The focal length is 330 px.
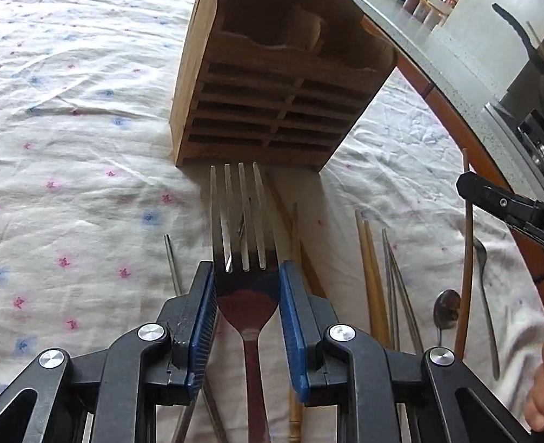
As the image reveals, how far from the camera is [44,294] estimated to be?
15.8 cm

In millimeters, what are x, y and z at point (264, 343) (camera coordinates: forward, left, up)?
(201, 4, -77)

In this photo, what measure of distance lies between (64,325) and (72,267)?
3.7 cm

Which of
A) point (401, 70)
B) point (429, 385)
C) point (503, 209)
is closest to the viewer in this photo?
point (429, 385)

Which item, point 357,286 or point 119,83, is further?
point 119,83

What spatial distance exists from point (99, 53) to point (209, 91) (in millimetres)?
190

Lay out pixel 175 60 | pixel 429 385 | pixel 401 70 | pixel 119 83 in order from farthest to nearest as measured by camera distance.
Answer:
1. pixel 401 70
2. pixel 175 60
3. pixel 119 83
4. pixel 429 385

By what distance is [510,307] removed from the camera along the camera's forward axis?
0.325m

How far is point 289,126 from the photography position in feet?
0.823

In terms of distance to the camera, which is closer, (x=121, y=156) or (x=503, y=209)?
(x=503, y=209)

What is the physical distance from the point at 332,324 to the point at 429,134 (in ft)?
1.584

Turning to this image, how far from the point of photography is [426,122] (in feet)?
1.643

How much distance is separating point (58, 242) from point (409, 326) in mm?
268

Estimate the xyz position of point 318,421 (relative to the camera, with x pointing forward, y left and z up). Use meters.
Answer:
(0.183, -0.031, -0.127)

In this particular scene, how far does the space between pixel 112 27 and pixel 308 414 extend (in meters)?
0.439

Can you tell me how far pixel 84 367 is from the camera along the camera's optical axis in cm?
6.7

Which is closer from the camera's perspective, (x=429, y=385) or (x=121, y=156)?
(x=429, y=385)

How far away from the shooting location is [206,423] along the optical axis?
0.160 metres

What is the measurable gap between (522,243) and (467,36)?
0.719 metres

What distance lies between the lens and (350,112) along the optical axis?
10.16 inches

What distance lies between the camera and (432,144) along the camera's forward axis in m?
0.461

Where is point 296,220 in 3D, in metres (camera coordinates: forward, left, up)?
(0.267, -0.020, 0.001)

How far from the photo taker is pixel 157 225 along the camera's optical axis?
216 millimetres
